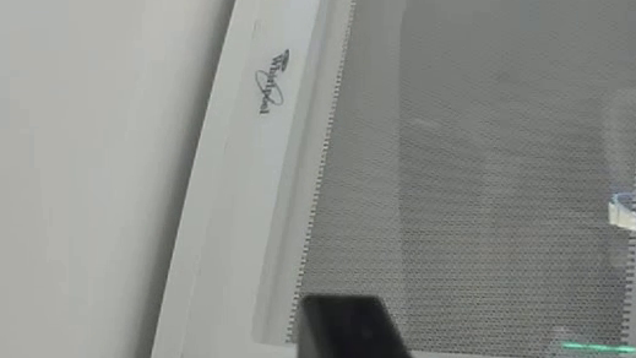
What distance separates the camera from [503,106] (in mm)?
457

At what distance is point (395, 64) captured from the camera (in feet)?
1.623

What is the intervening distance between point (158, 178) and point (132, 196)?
2.5cm

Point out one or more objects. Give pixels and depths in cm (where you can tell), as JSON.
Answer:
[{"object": "grey window", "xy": [522, 61]}, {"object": "Whirlpool name", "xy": [270, 82], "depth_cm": 50.4}]

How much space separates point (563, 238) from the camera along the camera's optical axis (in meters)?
0.410

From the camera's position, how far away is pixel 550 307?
1.310ft

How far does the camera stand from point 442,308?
423mm

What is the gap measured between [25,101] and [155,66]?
10.2 centimetres

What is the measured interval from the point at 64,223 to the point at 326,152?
145mm

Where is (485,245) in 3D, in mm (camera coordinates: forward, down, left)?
(428, 31, -75)

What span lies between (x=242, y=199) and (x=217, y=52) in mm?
110

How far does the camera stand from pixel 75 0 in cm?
43.2

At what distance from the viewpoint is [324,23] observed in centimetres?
51.7

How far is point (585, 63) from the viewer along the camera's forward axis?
0.444m

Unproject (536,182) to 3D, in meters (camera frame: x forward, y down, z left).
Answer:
(0.430, 0.002, -0.097)
